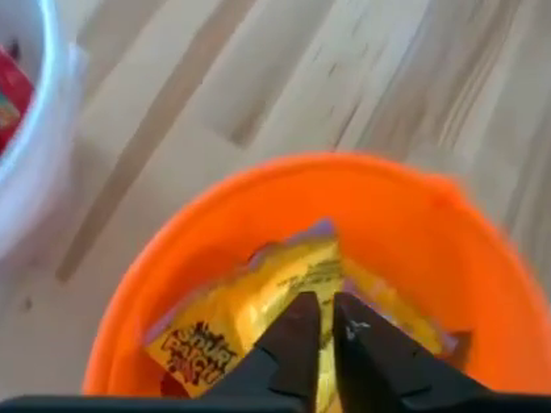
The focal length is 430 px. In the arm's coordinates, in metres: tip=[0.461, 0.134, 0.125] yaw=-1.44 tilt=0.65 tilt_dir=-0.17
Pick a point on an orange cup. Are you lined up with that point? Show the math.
Orange cup: pixel (464, 263)
Going straight down, the gripper lands at: (256, 337)
Error right in the image: about 0.063 m
Error up in the image: about 0.023 m
Image right, in the arm's axes = (cos(yaw), sin(yaw)) = (cos(-1.44), sin(-1.44)) = (0.130, -0.991)
Image up, in the arm's axes = (-sin(yaw), cos(yaw)) = (0.991, 0.130)
Move = error right * image right + error up * image up = 0.063 * (0.130, -0.991) + 0.023 * (0.991, 0.130) = (0.031, -0.059) m
Target = tip + move = (0.461, 0.134) + (0.031, -0.059) = (0.492, 0.075) m
Distance to move = sqrt(0.031^2 + (-0.059)^2) = 0.067 m
Lined up (within 0.02 m)? 0.067 >= 0.02, so no
